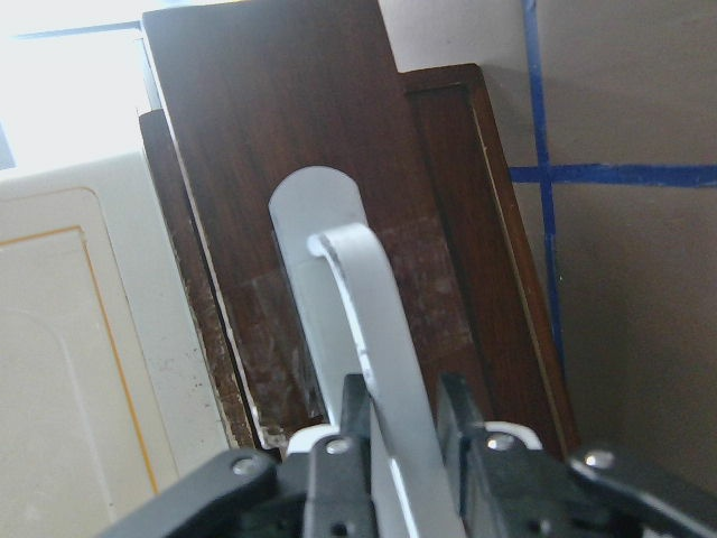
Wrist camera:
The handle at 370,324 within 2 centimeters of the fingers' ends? No
